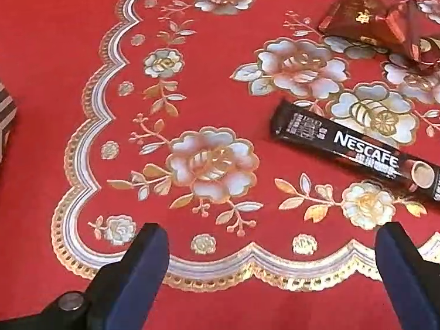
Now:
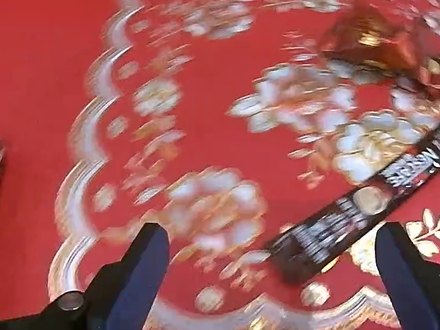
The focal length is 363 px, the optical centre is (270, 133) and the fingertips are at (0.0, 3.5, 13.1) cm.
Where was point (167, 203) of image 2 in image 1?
[168, 155]
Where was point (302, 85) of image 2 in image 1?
[299, 57]
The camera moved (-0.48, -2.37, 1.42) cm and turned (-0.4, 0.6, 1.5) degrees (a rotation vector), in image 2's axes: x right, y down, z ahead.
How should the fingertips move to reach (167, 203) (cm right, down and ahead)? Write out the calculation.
Same point in image 1: (168, 155)
Lens distortion: small
Without the rotation = (168, 155) rotated by (0.4, -0.6, -1.5) degrees = (165, 155)
Disparity in y = 155 - 203 = -48 px
Pixels from centre = 155 - 133 = 22 px
Depth = (focal length * move down - pixels from centre * move ahead) / disparity = (363 * (-2.37) - 22 * 1.42) / (-48) = (-860.31 - 31.24) / (-48) = -891.55 / (-48) = 18.6 cm
Right of the camera ~ -5.5 cm
Down from the camera ~ 3.7 cm
Offset = (right, down, depth) - fingertips = (-5.5, 3.7, 18.6) - (0.0, 3.5, 13.1) = (-5.5, 0.2, 5.5) cm
Would closing now pinch that exact spot? no
